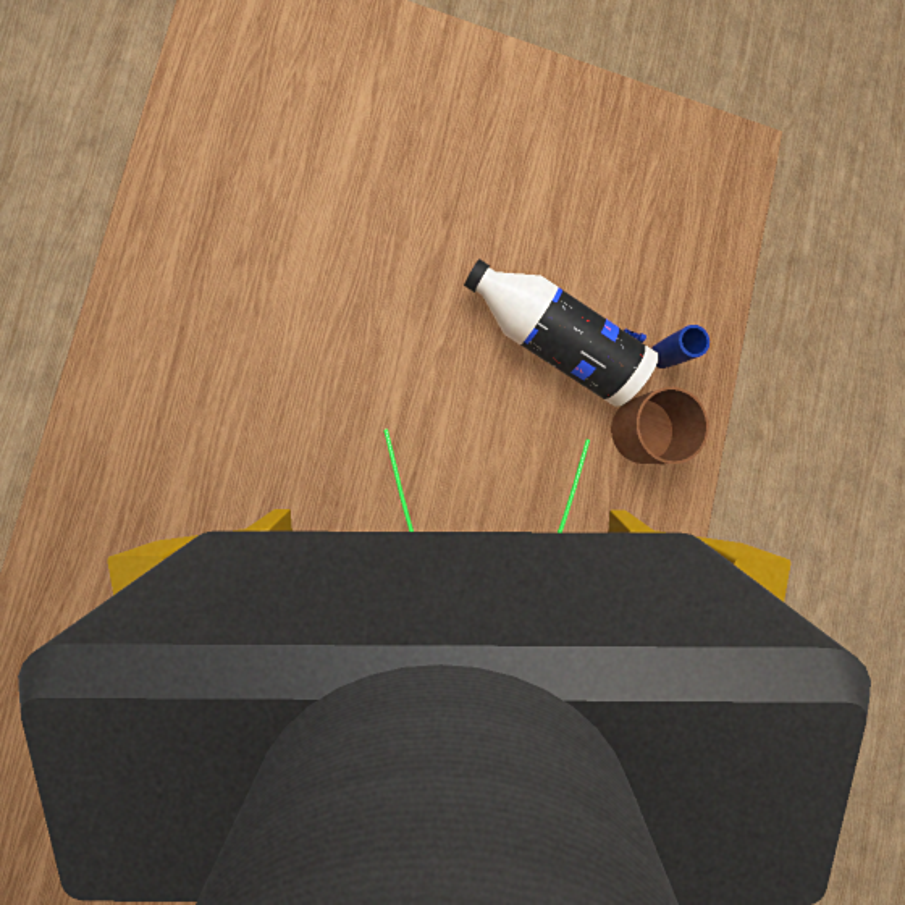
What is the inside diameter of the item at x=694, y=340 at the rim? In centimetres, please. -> 2.7 cm
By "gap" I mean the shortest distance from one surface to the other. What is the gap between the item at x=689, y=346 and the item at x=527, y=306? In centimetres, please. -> 1.9 cm
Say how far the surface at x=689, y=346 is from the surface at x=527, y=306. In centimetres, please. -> 19.5 cm
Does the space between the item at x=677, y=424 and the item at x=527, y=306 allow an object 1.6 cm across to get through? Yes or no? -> no
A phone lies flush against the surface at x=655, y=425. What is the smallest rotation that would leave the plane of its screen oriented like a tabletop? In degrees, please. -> 0 deg
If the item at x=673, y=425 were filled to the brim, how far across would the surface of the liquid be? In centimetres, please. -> 7.2 cm
